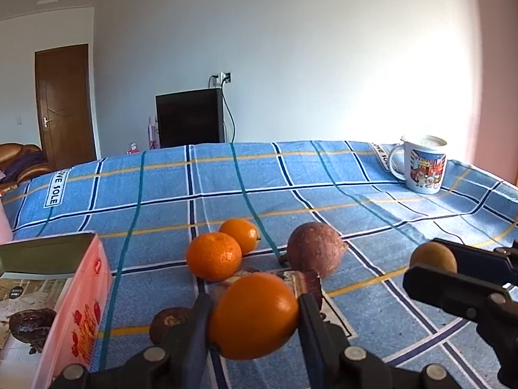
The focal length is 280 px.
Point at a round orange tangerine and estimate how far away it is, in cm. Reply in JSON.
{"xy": [254, 316], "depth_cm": 10.0}
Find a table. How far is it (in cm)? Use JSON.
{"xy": [421, 211], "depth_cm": 36.2}
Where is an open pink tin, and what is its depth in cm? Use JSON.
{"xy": [82, 298], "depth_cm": 15.8}
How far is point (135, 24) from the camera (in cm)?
212.9
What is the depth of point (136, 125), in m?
2.710
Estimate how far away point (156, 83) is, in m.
2.193
